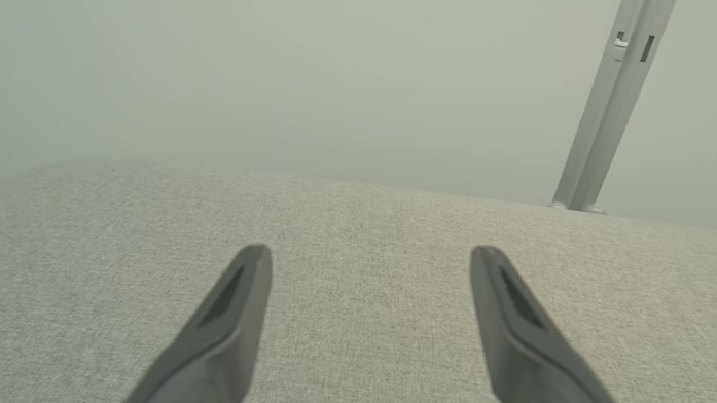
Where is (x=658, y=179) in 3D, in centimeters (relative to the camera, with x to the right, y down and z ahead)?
(47.3, -3.5, 79.2)

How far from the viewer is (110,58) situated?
730 millimetres

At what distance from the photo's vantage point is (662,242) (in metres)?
0.441

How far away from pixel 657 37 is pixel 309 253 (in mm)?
622

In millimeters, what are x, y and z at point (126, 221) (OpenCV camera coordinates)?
(-170, 15, 366)

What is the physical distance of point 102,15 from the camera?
703 millimetres

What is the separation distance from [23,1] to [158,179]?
461mm

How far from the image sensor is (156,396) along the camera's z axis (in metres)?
0.066

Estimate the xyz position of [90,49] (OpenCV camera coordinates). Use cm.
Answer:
(-38.4, -21.7, 72.6)

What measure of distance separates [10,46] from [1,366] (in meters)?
0.662

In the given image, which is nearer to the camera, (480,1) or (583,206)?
(480,1)

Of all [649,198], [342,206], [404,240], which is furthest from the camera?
[649,198]

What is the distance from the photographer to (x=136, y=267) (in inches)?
12.49

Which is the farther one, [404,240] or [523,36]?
[523,36]

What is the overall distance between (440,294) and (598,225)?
0.213 metres

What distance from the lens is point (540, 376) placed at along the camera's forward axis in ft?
0.240

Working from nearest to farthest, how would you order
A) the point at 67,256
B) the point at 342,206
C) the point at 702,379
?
the point at 702,379, the point at 67,256, the point at 342,206

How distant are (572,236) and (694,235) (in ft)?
0.465

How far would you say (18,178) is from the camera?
0.441 metres

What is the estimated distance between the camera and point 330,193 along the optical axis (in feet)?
1.472

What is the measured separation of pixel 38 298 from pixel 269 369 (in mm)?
147

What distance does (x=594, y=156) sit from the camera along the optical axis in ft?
2.551

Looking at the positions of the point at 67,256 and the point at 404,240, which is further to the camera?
the point at 404,240
